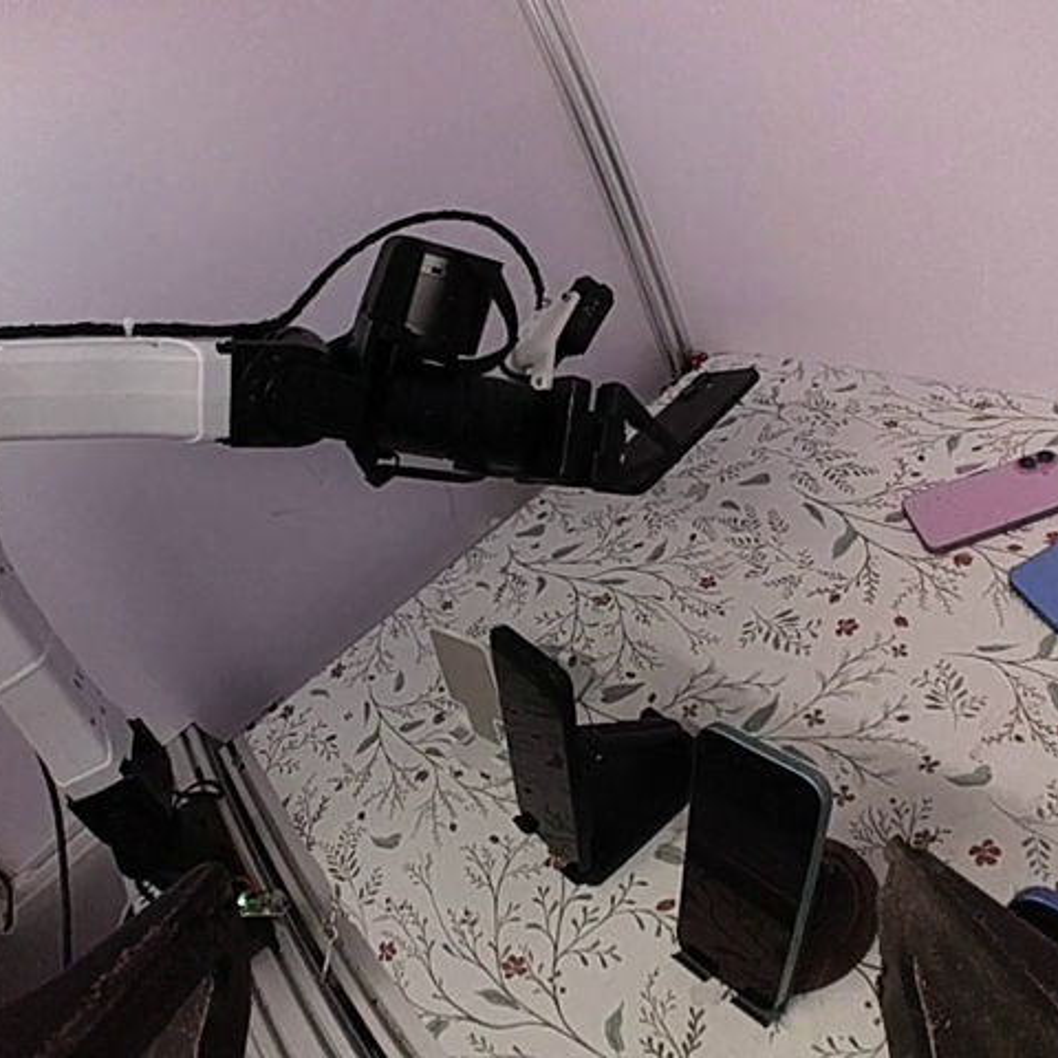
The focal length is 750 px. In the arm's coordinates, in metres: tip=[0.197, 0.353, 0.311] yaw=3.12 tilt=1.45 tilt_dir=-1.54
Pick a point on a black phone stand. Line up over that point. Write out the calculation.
Black phone stand: at (840, 931)
Going straight down, the gripper lands: below the image
Error right in the image ≈ 0.036 m
Error up in the image ≈ 0.110 m
Image right, in the arm's axes = (cos(yaw), sin(yaw)) = (cos(3.12), sin(3.12)) = (-1.000, 0.022)
Image up, in the arm's axes = (-sin(yaw), cos(yaw)) = (-0.022, -1.000)
Move = error right × image right + error up × image up = 0.036 × (-1.000, 0.022) + 0.110 × (-0.022, -1.000) = (-0.038, -0.109) m
Target = tip + move = (0.197, 0.353) + (-0.038, -0.109) = (0.159, 0.244) m
Distance to move = √((-0.038)² + (-0.109)²) = 0.115 m
Lined up before moving (within 0.02 m)? 0.115 ≥ 0.02, so no
